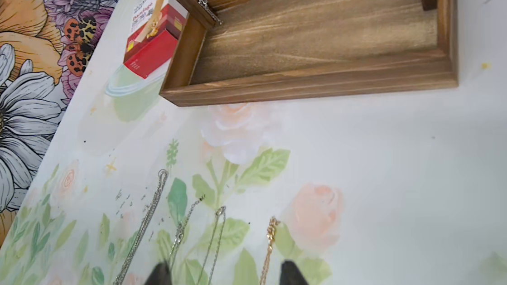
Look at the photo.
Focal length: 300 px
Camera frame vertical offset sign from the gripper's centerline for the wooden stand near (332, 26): up
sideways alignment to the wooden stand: 10.3 cm to the right
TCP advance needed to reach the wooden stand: 23.2 cm
